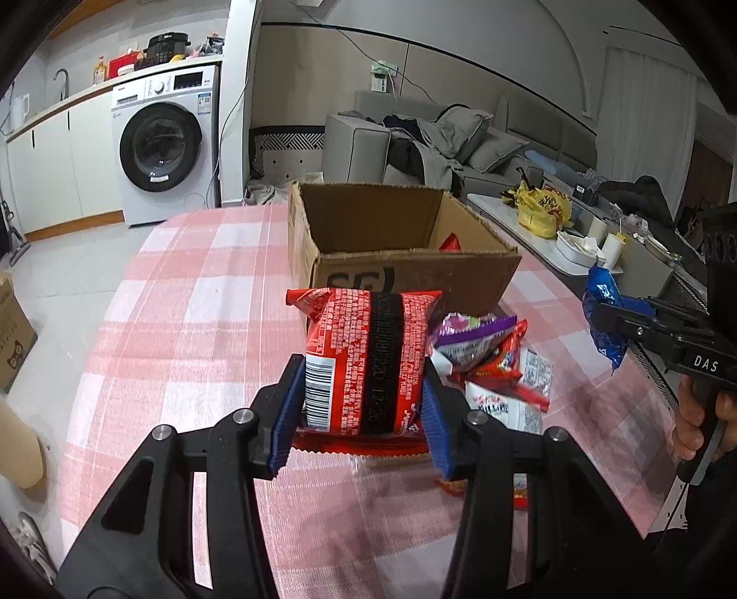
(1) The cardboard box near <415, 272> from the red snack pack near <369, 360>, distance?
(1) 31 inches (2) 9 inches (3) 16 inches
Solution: (2) 9 inches
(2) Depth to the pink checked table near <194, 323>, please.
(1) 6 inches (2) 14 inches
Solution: (2) 14 inches
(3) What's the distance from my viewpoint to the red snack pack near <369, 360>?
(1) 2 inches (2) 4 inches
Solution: (2) 4 inches
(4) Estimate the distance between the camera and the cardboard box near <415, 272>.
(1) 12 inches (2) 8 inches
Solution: (1) 12 inches
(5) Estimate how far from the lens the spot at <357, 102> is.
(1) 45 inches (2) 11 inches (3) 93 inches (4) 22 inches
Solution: (3) 93 inches
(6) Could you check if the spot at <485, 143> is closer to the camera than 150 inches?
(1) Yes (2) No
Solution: (1) Yes
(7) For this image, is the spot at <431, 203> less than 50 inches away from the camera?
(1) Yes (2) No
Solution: (1) Yes
